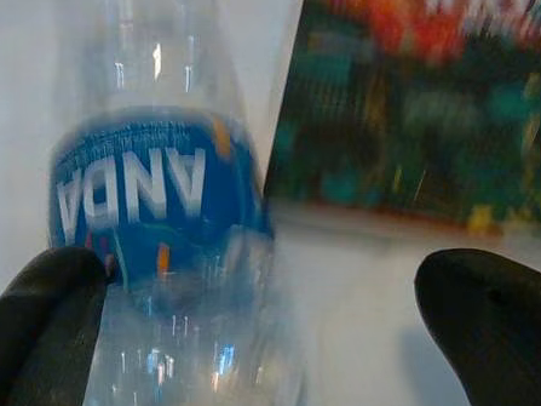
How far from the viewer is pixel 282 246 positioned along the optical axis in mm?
149

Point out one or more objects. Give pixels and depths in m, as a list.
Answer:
- book (448, 84): 0.186 m
- bottle (160, 264): 0.108 m

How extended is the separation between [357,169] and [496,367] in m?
0.089

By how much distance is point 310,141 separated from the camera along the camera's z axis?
0.167 metres

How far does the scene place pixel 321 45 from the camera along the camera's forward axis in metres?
0.197

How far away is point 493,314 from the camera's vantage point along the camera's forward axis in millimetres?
79

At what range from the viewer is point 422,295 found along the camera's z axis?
0.104 meters

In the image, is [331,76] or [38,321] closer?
[38,321]

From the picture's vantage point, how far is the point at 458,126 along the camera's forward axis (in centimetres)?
17.3

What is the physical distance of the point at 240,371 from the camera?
0.116 m

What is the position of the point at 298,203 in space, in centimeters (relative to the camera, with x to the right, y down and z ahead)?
(0.8, 0.0, 15.3)

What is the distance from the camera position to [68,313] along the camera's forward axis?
74 millimetres

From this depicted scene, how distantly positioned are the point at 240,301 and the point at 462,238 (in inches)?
2.80

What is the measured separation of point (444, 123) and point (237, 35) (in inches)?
3.60

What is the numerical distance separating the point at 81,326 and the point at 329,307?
0.250 feet

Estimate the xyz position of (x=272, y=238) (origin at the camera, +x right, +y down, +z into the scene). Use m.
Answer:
(0.001, 0.010, 0.145)

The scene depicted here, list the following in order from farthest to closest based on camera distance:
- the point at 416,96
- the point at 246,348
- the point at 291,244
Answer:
the point at 416,96 → the point at 291,244 → the point at 246,348

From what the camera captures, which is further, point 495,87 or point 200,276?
point 495,87
